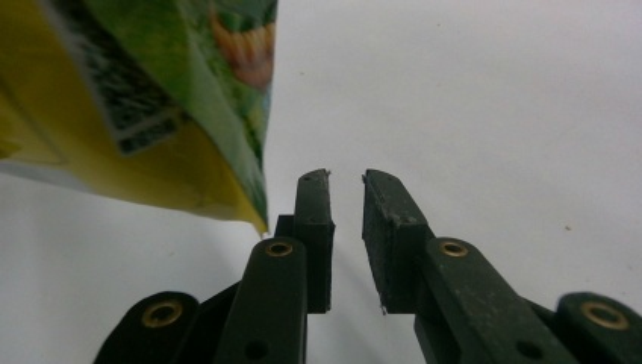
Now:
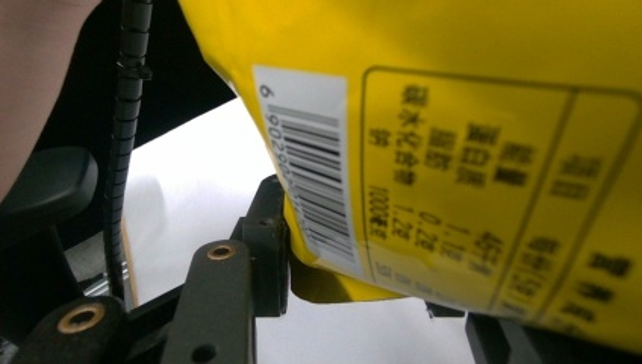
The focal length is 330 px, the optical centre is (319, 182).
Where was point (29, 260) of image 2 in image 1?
out of view
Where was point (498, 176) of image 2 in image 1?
moved
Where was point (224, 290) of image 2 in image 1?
on the gripper
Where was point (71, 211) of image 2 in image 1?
out of view
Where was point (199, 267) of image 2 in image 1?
on the gripper
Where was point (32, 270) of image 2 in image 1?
out of view
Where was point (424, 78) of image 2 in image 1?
out of view
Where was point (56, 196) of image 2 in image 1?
out of view
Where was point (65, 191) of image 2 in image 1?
out of view
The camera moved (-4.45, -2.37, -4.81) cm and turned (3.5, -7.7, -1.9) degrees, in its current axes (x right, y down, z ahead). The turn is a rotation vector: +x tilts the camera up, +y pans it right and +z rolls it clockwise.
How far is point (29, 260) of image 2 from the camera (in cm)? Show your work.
Match in image 1: out of view, so can't triangulate
Depth by eye ≈ 24.0 cm
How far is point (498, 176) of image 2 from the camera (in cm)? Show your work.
Match in image 1: it moved, so can't triangulate
Depth by eye ≈ 4.2 cm
